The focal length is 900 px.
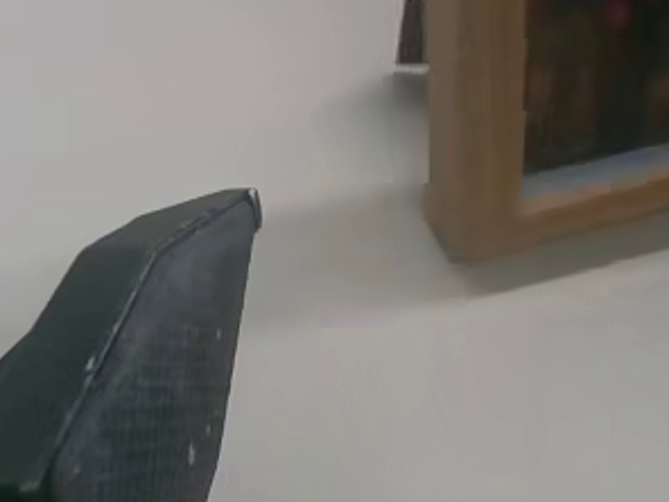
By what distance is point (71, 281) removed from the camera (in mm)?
77

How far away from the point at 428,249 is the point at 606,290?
51 mm

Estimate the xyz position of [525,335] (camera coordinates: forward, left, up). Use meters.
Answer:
(0.232, -0.050, -0.022)

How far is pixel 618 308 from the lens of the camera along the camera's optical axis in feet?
0.79

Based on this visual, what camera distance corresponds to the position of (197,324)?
85 mm

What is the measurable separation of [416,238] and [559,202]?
0.134 ft

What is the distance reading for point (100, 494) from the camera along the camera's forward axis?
0.07 m

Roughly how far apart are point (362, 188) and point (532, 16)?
0.231ft

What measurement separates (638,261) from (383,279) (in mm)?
76

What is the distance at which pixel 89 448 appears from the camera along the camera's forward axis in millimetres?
66

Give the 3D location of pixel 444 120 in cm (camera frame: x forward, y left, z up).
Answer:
(22.9, -2.8, 3.4)

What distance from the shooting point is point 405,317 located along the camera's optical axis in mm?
232

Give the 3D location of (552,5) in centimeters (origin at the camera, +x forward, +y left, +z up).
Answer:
(22.1, -5.6, 6.3)

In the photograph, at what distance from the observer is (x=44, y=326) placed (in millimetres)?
72

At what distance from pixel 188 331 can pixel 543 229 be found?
0.18 m

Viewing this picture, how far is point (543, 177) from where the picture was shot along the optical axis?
0.805ft

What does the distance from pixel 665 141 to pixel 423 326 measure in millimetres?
97

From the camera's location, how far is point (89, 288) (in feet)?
0.25
